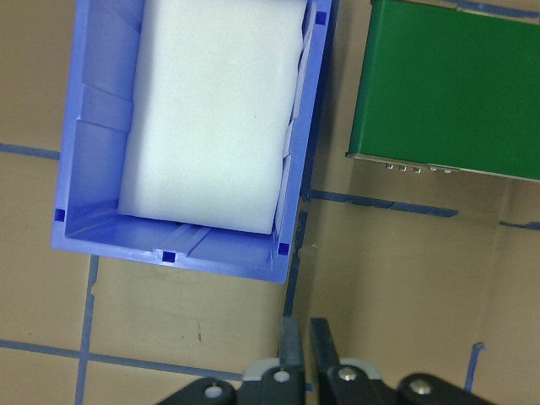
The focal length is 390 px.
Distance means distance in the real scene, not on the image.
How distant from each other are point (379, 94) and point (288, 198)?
0.148 metres

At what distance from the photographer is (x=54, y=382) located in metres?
0.486

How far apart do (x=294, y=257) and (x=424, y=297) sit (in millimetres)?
166

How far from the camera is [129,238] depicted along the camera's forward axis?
359 millimetres

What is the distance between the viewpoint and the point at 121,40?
0.377 m

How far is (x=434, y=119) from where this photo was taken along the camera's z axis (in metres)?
0.385

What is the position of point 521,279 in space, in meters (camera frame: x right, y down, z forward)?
(0.300, 0.093, 0.472)

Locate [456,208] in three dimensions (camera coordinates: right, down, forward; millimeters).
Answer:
(218, 7, 464)

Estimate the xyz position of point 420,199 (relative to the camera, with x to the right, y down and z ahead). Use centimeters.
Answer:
(17.5, -0.4, 46.3)

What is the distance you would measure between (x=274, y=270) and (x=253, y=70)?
0.721 feet

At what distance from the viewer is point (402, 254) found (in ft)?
1.540

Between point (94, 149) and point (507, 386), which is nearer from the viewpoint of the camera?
point (94, 149)

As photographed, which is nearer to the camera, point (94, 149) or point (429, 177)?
point (94, 149)

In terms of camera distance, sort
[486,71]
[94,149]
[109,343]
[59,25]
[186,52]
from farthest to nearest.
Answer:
[109,343] > [59,25] > [186,52] > [486,71] > [94,149]

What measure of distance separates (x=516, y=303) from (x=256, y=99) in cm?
39.6

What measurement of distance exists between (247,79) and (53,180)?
0.850 ft

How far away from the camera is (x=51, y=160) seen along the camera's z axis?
0.460m

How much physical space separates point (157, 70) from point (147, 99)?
32 millimetres

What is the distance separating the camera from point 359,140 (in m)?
0.388

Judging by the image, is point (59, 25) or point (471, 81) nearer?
point (471, 81)

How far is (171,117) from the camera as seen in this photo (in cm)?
42.3

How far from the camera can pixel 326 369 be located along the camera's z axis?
11.7 cm

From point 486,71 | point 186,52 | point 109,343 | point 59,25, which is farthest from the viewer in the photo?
point 109,343
